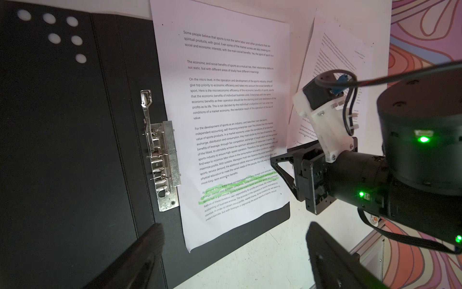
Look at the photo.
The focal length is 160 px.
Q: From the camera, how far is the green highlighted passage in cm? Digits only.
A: 23.7
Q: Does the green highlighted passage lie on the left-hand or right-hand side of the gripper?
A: left
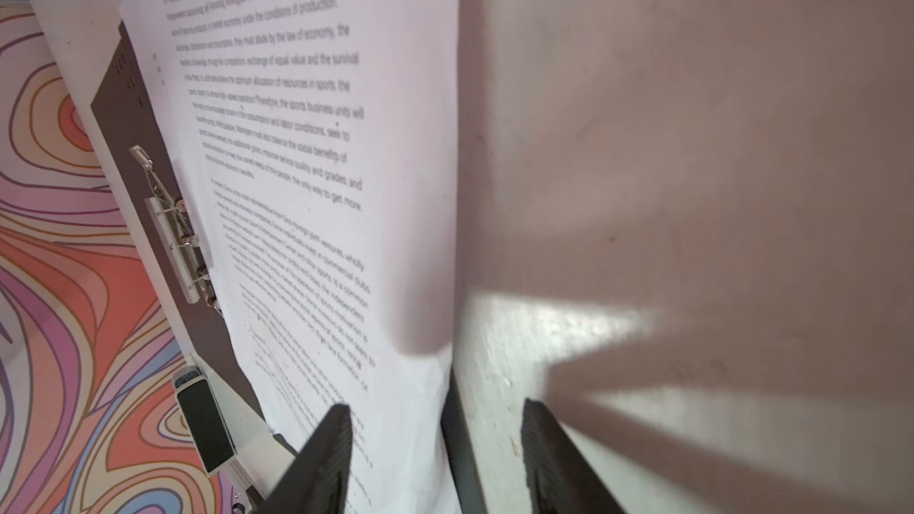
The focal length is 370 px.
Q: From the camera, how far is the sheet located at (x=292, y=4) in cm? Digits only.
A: 10.1
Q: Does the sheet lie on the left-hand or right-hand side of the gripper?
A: left
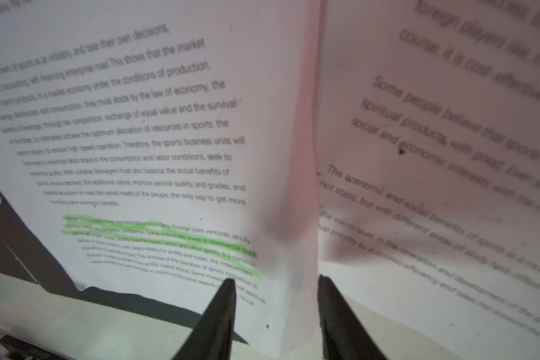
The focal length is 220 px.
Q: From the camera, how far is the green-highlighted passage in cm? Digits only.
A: 14.1
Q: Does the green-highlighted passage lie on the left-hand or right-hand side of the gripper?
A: left
